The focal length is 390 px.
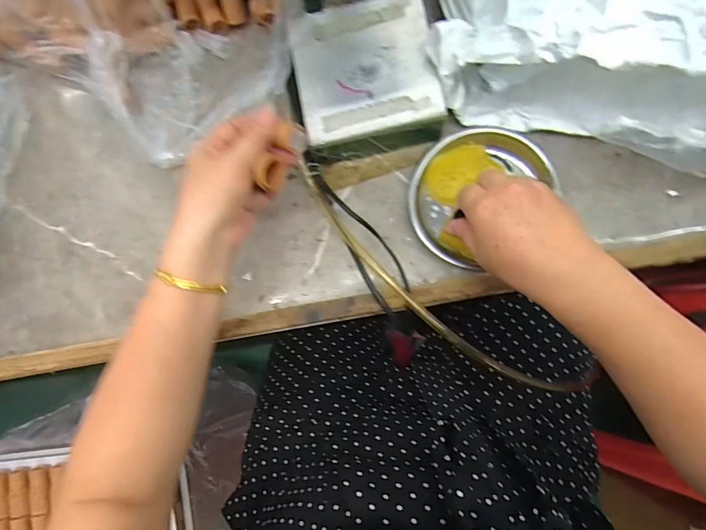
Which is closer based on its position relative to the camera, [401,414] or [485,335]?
[401,414]

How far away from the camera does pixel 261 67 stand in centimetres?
41.5

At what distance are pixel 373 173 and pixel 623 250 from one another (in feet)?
0.781

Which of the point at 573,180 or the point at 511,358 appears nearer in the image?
the point at 573,180

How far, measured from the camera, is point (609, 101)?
0.380 meters

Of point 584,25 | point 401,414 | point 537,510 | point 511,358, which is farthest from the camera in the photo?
point 511,358

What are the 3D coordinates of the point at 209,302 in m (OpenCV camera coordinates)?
(-0.112, 0.029, 0.298)

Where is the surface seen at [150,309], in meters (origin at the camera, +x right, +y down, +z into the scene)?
(-0.150, 0.033, 0.278)

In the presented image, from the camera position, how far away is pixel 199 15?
0.417 m

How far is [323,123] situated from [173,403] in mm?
265

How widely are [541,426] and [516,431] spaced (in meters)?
0.033

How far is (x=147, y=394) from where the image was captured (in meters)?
0.270

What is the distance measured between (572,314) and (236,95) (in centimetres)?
37.1

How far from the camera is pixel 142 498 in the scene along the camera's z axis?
0.253 m

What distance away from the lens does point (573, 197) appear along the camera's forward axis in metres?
0.391

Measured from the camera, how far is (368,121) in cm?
36.2

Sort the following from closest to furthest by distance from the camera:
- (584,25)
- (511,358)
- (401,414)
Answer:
1. (584,25)
2. (401,414)
3. (511,358)

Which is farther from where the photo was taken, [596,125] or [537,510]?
[596,125]

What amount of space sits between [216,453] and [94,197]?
43.3cm

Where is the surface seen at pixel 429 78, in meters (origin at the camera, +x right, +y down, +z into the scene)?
(0.064, -0.159, 0.363)

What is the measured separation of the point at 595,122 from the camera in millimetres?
382

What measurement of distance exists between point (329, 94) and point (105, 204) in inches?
10.26

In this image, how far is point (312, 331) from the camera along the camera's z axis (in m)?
0.480
